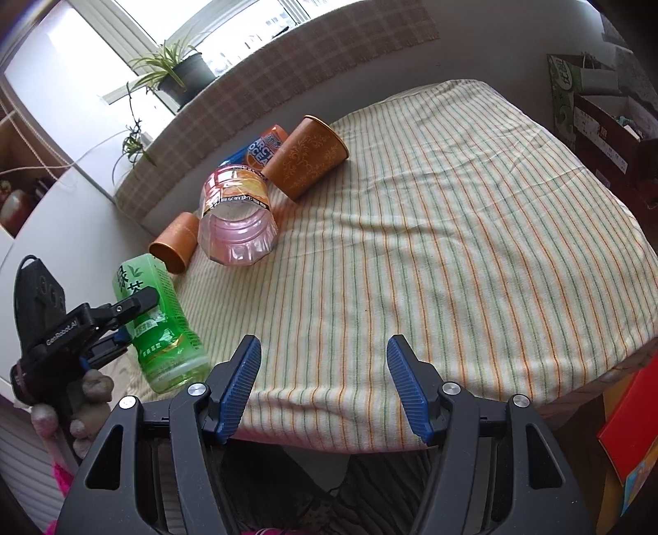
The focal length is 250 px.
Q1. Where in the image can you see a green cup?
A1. x=158, y=325

